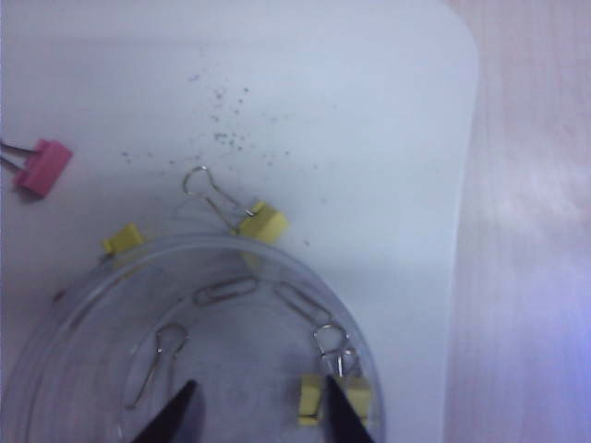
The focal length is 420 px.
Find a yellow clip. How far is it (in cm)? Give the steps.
Location: (127, 237)
Edges: (104, 248), (138, 231)
Apparent size = √((138 − 104)² + (248 − 231)²) = 38 px
Physical size ≈ 1.6 cm
Depth = focal length × physical size / apparent size = 420 × 1.6 / 38 = 17.7 cm
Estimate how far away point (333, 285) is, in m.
0.18
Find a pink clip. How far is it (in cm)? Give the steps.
Location: (43, 166)
Edges: (28, 189), (58, 143)
Apparent size = √((58 − 28)² + (189 − 143)²) = 55 px
Physical size ≈ 2.6 cm
Depth = focal length × physical size / apparent size = 420 × 2.6 / 55 = 19.9 cm
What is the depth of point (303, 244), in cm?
18.6
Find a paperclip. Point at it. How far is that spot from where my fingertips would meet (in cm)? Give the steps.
Where the fingertips would meet: at (262, 390), depth ≈ 9.5 cm
Paperclip: at (224, 291), depth ≈ 18.1 cm
Ahead = object depth − fingertip depth = 18.1 − 9.5 = 8.6 cm
Right of the fingertips ≈ -2.5 cm
Down from the fingertips ≈ -0.8 cm
Total distance = √(ahead² + right² + down²) = √(8.6² + (-2.5)² + (-0.8)²) = 9.0 cm
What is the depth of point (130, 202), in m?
0.20
